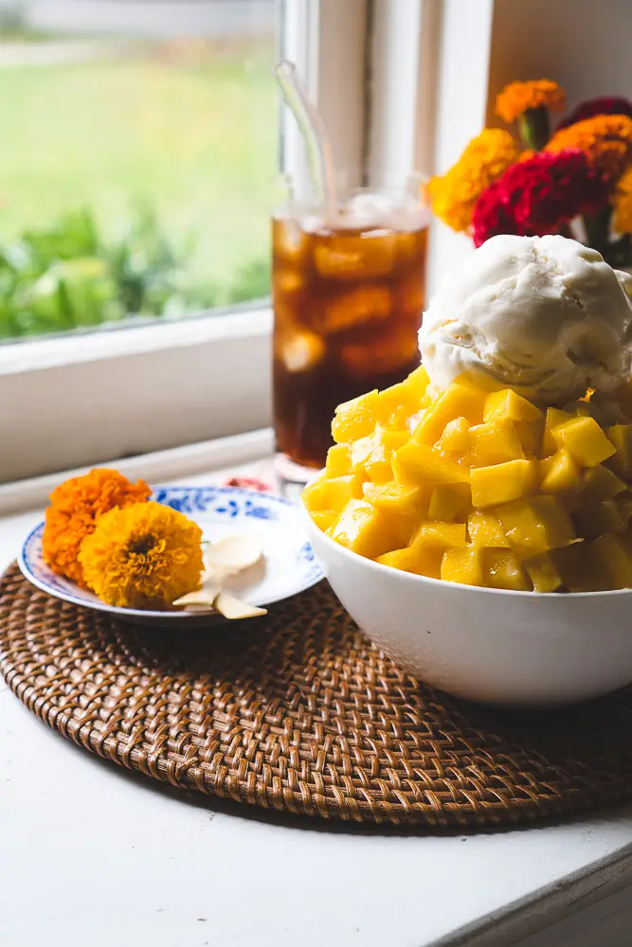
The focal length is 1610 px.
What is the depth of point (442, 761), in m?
0.667
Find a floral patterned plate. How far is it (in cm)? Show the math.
Location: (214, 527)
Opposite edges: (27, 578), (305, 535)
Size in pixels = √((305 − 27)² + (578 − 535)²) = 281 px
Real size ≈ 14.3 cm
Depth = focal length × real size ÷ size in pixels = 1610 × 14.3 ÷ 281 = 81.9 cm
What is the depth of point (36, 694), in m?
0.705
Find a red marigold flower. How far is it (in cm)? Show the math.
Location: (539, 196)
Opposite edges: (472, 222), (602, 172)
Size in pixels = √((602 − 472)² + (222 − 172)²) = 139 px
Real size ≈ 7.3 cm
Depth = focal length × real size ÷ size in pixels = 1610 × 7.3 ÷ 139 = 84.6 cm
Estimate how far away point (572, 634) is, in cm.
64.4
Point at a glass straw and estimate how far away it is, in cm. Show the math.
Location: (309, 132)
Opposite edges: (284, 60), (335, 209)
Size in pixels = √((335 − 284)² + (209 − 60)²) = 157 px
Real size ≈ 8.7 cm
Depth = focal length × real size ÷ size in pixels = 1610 × 8.7 ÷ 157 = 89.2 cm
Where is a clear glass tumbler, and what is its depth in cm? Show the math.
Location: (343, 311)
Opposite edges: (292, 478), (380, 191)
Size in pixels = √((380 − 292)² + (478 − 191)²) = 300 px
Real size ≈ 16.6 cm
Depth = focal length × real size ÷ size in pixels = 1610 × 16.6 ÷ 300 = 89.1 cm
